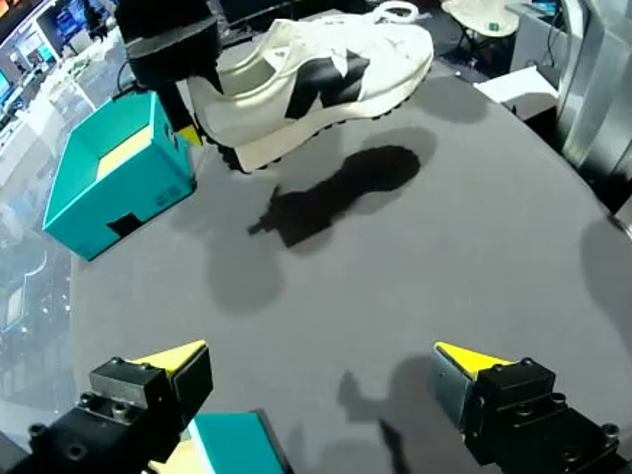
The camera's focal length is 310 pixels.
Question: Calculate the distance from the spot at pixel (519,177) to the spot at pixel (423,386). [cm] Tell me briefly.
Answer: From the spot at pixel (519,177) to the spot at pixel (423,386) it is 34.9 cm.

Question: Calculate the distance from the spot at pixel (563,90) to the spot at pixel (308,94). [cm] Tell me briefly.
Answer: From the spot at pixel (563,90) to the spot at pixel (308,94) it is 83.0 cm.

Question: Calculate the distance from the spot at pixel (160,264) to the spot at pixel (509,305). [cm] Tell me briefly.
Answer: From the spot at pixel (160,264) to the spot at pixel (509,305) it is 53.1 cm.

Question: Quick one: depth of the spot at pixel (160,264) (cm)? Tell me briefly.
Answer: The spot at pixel (160,264) appears at a camera distance of 47.5 cm.

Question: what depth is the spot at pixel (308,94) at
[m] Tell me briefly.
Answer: The z-distance from the camera to the spot at pixel (308,94) is 0.274 m.

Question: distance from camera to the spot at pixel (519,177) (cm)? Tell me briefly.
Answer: The z-distance from the camera to the spot at pixel (519,177) is 40.5 cm.

